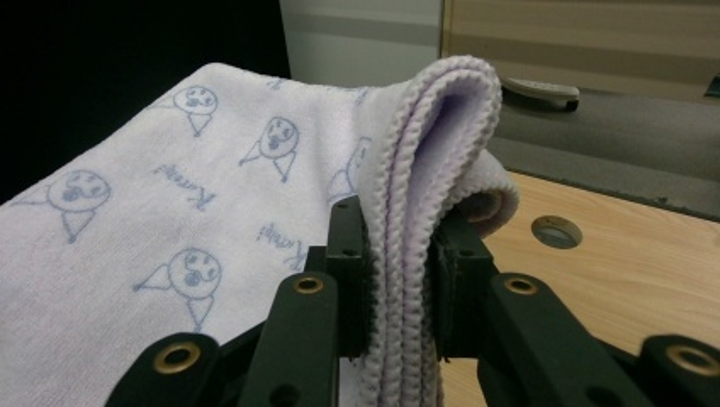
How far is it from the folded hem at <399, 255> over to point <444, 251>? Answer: approximately 0.4 in
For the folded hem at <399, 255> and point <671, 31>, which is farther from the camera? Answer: point <671, 31>
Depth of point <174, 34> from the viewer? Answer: approximately 41.4 in
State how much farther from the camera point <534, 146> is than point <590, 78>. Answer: approximately 11.8 in
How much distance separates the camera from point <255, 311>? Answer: approximately 4.0 in
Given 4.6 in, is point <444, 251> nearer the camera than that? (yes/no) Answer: yes
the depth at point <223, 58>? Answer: approximately 47.6 in
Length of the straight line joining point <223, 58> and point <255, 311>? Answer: approximately 50.7 in
